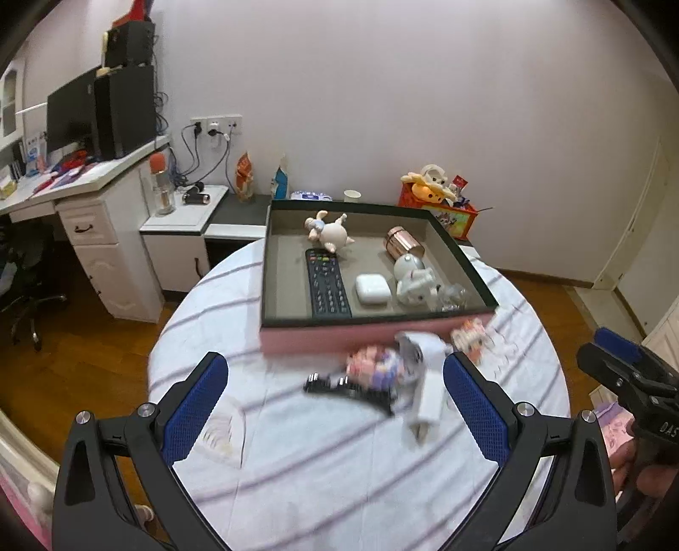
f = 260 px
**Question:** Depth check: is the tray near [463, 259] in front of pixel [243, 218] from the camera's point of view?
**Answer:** Yes.

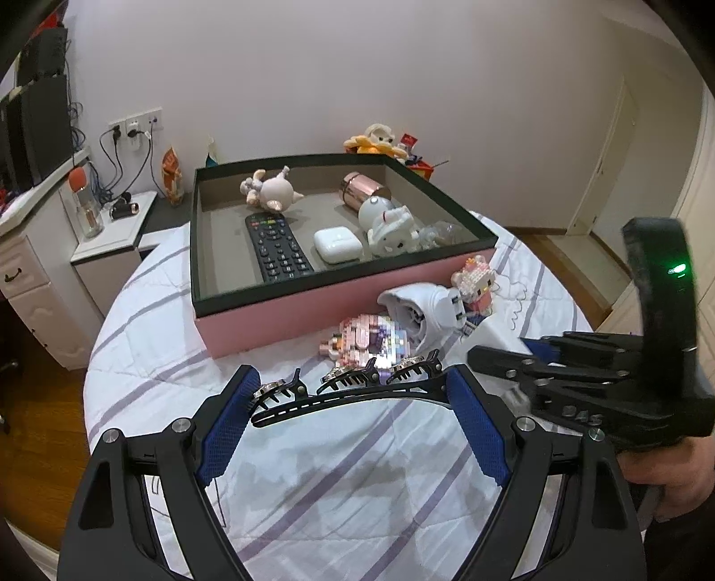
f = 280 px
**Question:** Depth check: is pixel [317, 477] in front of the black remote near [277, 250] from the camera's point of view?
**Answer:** Yes.

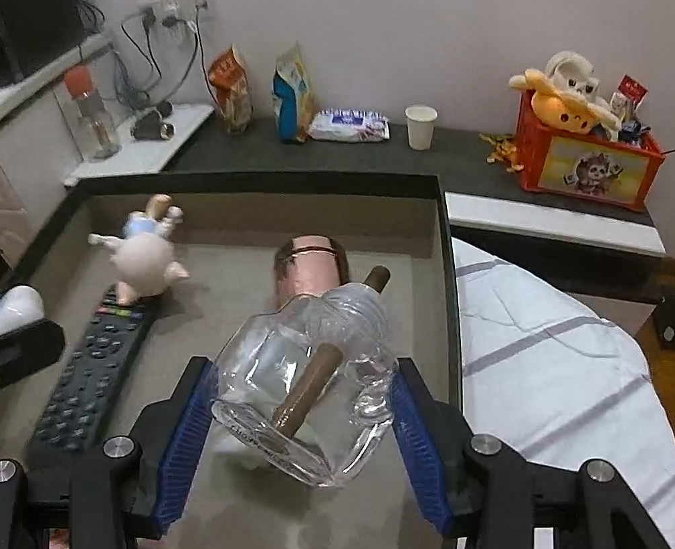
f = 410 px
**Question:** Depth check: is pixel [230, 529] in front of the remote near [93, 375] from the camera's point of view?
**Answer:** Yes.

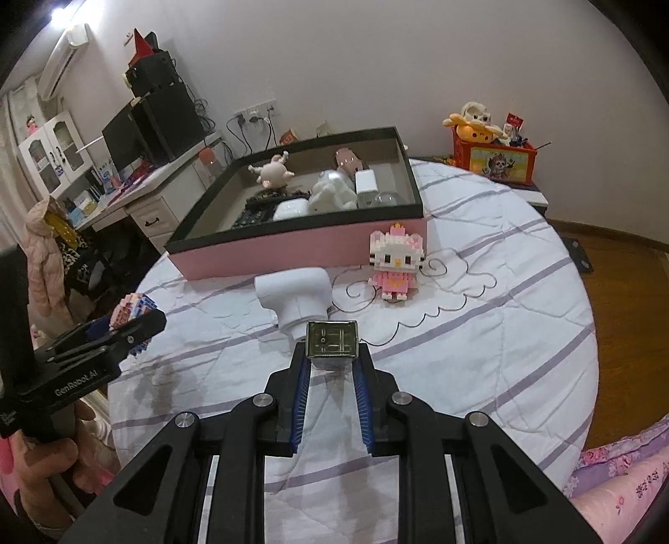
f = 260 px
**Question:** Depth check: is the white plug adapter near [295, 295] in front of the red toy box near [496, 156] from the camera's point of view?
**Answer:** Yes.

